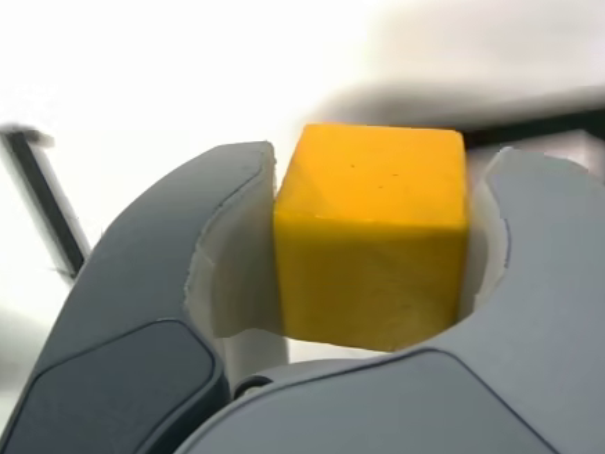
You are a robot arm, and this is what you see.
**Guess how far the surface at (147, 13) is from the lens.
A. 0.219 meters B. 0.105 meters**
A.

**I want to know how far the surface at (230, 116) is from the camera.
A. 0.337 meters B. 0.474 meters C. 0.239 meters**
C.

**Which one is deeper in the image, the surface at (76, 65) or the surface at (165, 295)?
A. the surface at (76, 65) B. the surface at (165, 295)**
A.

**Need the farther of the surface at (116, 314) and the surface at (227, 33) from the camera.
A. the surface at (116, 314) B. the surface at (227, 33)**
B.

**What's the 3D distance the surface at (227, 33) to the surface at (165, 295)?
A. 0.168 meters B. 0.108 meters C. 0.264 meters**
A.

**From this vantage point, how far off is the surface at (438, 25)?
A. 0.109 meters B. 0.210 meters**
B.

